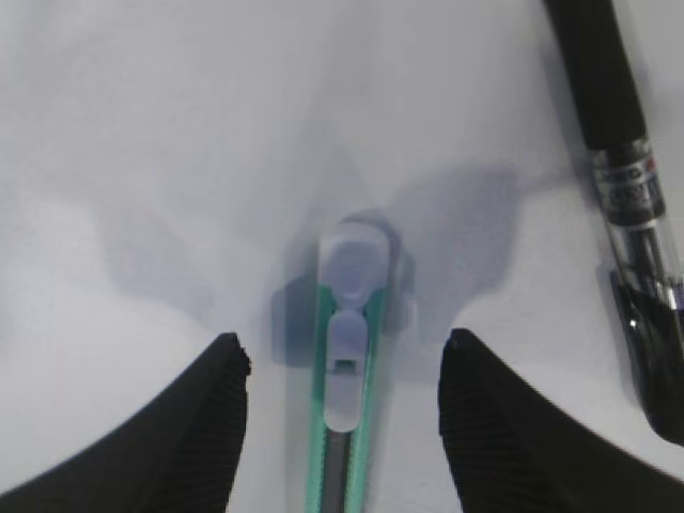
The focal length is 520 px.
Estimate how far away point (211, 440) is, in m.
0.09
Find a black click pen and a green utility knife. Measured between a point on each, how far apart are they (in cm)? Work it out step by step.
Black click pen: pixel (647, 280), depth: about 11.9 cm
Green utility knife: pixel (355, 250), depth: about 11.6 cm
Gap across the image: about 6.6 cm
Depth gap = 11.9 - 11.6 = 0.3 cm
Total distance = sqrt(gap across the image^2 + depth gap^2) = sqrt(6.6^2 + 0.3^2) = 6.6 cm
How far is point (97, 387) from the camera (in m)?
0.14
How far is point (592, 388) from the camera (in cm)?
13.9
